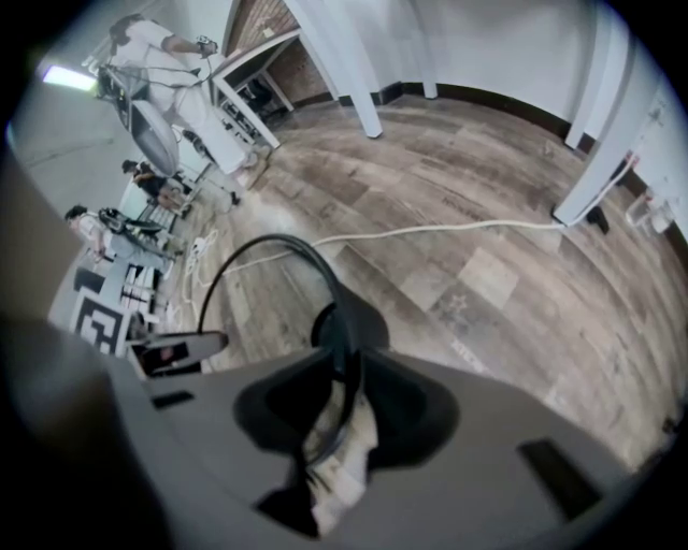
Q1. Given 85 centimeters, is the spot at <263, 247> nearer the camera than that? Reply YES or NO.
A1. YES.

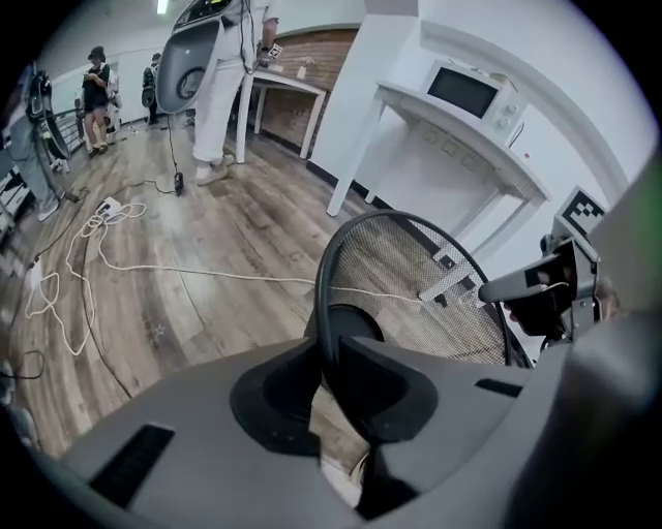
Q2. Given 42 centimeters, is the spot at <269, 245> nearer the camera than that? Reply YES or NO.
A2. NO.

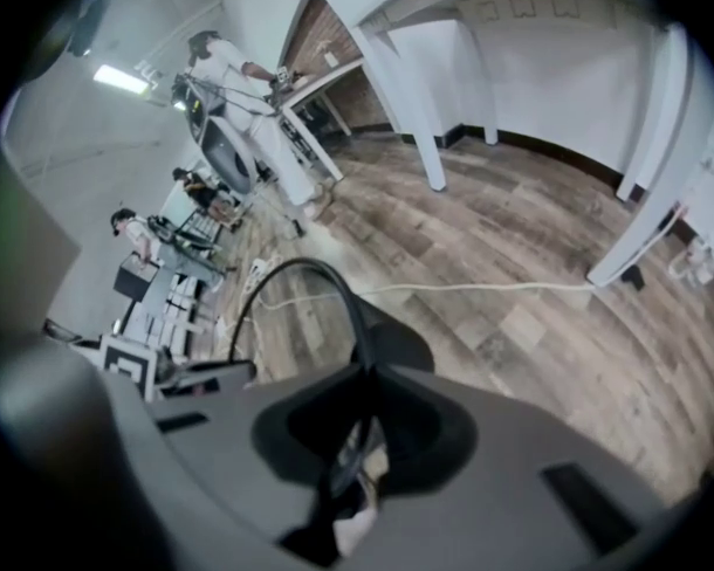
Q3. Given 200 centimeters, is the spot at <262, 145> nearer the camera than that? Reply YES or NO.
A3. YES.

